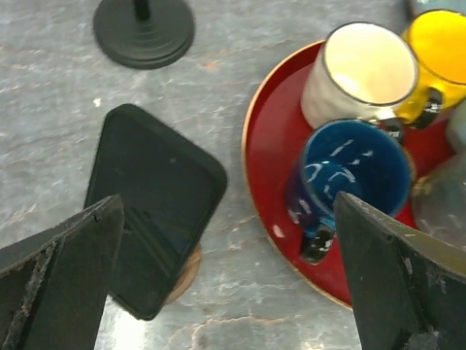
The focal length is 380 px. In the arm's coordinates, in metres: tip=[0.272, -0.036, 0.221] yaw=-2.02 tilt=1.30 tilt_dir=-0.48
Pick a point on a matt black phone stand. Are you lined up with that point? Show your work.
Matt black phone stand: pixel (143, 24)
Going straight down, the gripper lands at: (206, 274)
Offset right in the image ≈ -0.075 m
Offset up in the image ≈ 0.256 m
Image right, in the arm's axes = (cos(yaw), sin(yaw)) = (cos(-2.02), sin(-2.02)) = (-0.434, -0.901)
Image up, in the arm's axes = (-sin(yaw), cos(yaw)) = (0.901, -0.434)
Move = offset right * image right + offset up * image up = -0.075 * (-0.434, -0.901) + 0.256 * (0.901, -0.434) = (0.263, -0.044) m
Target = tip + move = (0.272, -0.036) + (0.263, -0.044) = (0.535, -0.080) m
Length of the move = sqrt(0.263^2 + (-0.044)^2) = 0.267 m
Lined up (within 0.02 m)? 0.267 >= 0.02, so no
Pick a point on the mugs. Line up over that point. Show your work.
Mugs: pixel (349, 170)
Going straight down, the gripper lands at: (206, 274)
Offset right in the image ≈ 0.132 m
Offset up in the image ≈ 0.092 m
Image right, in the arm's axes = (cos(yaw), sin(yaw)) = (cos(-2.02), sin(-2.02)) = (-0.434, -0.901)
Image up, in the arm's axes = (-sin(yaw), cos(yaw)) = (0.901, -0.434)
Move = offset right * image right + offset up * image up = 0.132 * (-0.434, -0.901) + 0.092 * (0.901, -0.434) = (0.026, -0.159) m
Target = tip + move = (0.272, -0.036) + (0.026, -0.159) = (0.298, -0.195) m
Length of the move = sqrt(0.026^2 + (-0.159)^2) = 0.161 m
Lined up before the move (within 0.02 m)? 0.161 >= 0.02, so no
